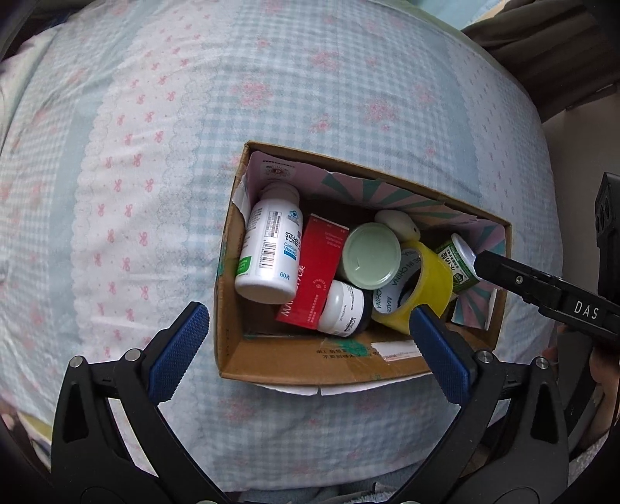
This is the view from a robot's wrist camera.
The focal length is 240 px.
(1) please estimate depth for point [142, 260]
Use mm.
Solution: Approx. 215 mm
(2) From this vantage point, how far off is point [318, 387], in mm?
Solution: Approx. 171 mm
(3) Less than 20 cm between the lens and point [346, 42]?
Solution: No
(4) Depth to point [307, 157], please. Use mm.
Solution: Approx. 165 mm
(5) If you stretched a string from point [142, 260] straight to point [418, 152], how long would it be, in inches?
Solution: Approx. 14.8 in
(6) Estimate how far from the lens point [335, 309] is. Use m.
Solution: Approx. 0.210 m
